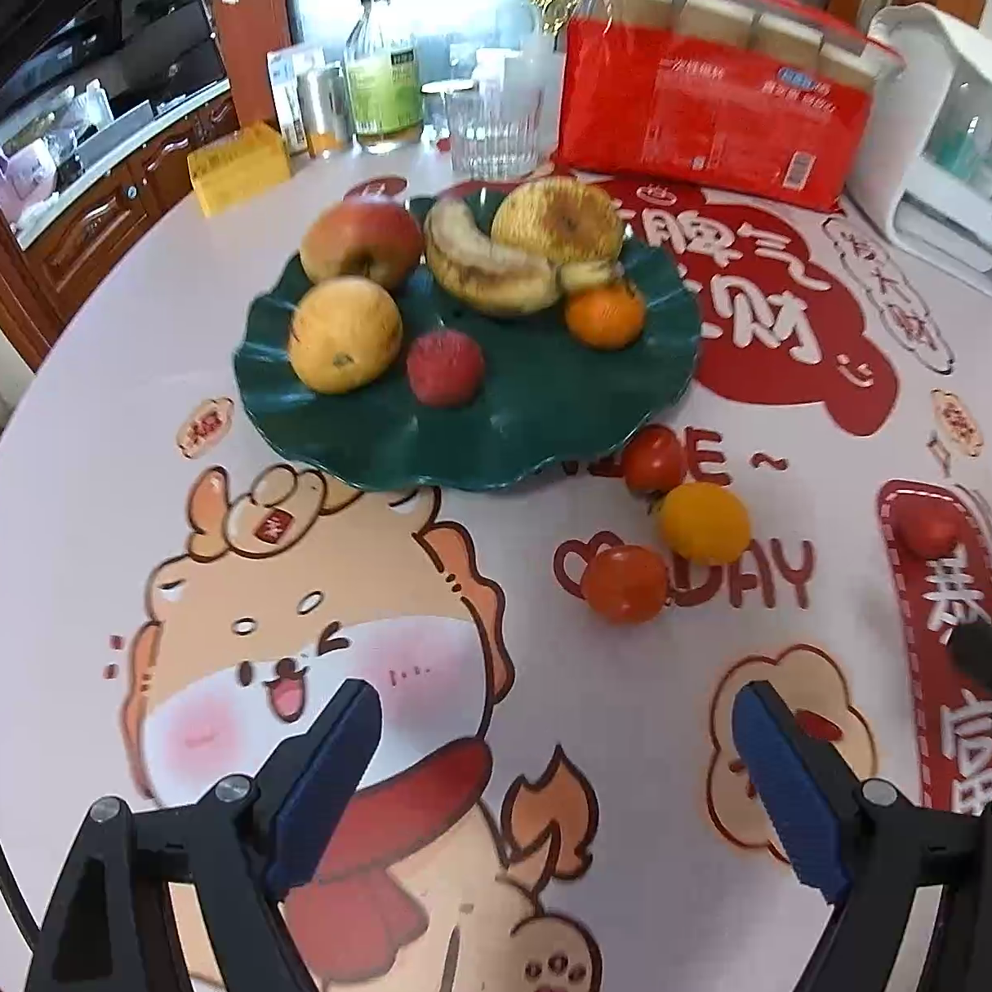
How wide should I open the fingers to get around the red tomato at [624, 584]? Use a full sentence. For the red tomato at [624, 584], the width is 3.1 cm.
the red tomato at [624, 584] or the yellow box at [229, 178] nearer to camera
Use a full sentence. In the comparison between the red tomato at [624, 584] and the yellow box at [229, 178], the closer to the camera is the red tomato.
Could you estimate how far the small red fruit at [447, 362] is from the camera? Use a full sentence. The photo places the small red fruit at [447, 362] at a depth of 19.5 cm.
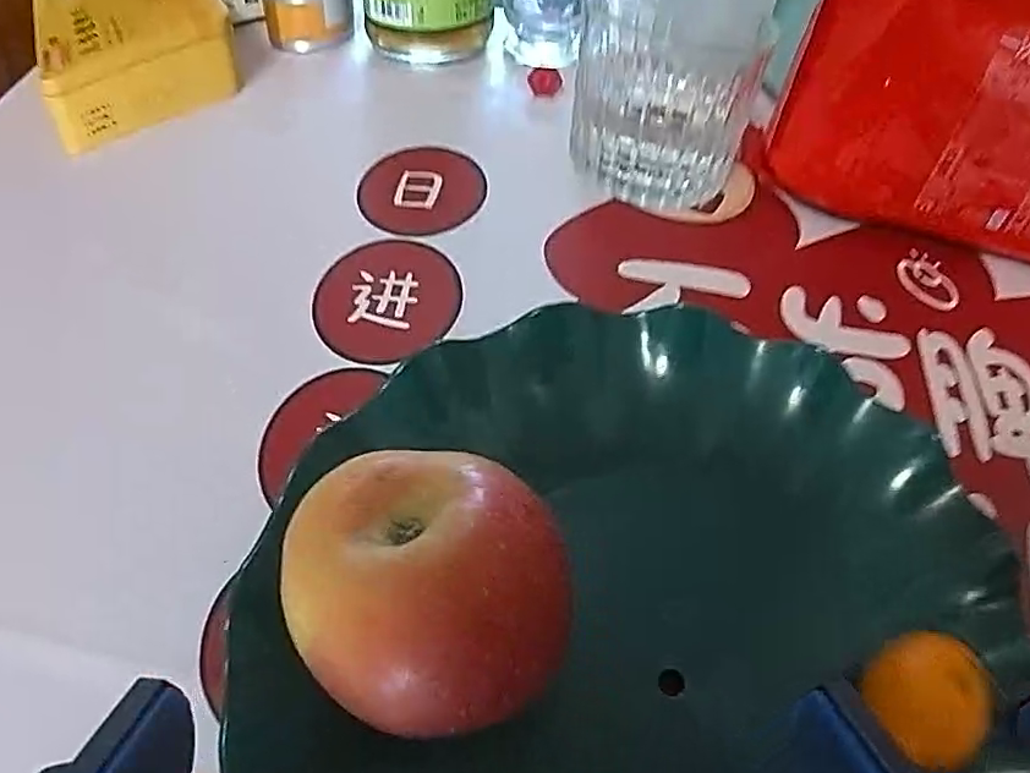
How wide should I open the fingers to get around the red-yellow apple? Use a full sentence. For the red-yellow apple, the width is 6.5 cm.
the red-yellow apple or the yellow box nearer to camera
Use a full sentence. In the comparison between the red-yellow apple and the yellow box, the closer to the camera is the red-yellow apple.
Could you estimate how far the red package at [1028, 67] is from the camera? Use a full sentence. The photo places the red package at [1028, 67] at a depth of 21.5 cm.
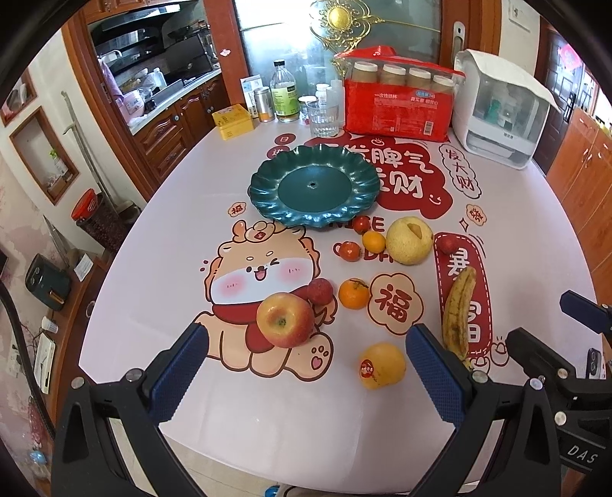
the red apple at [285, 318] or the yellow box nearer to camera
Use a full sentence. In the comparison between the red apple at [285, 318] and the yellow box, the closer to the camera is the red apple.
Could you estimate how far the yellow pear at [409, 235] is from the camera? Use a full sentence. The photo places the yellow pear at [409, 235] at a depth of 28.5 cm.
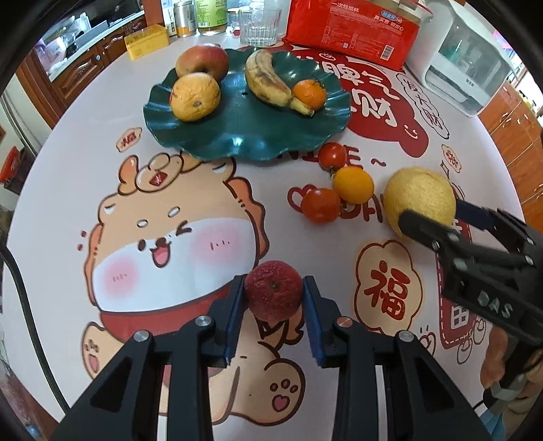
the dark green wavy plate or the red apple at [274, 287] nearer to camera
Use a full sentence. In the comparison between the dark green wavy plate and the red apple at [274, 287], the closer to the camera is the red apple.
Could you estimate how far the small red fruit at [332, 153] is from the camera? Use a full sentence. The photo places the small red fruit at [332, 153] at a depth of 17.1 cm.
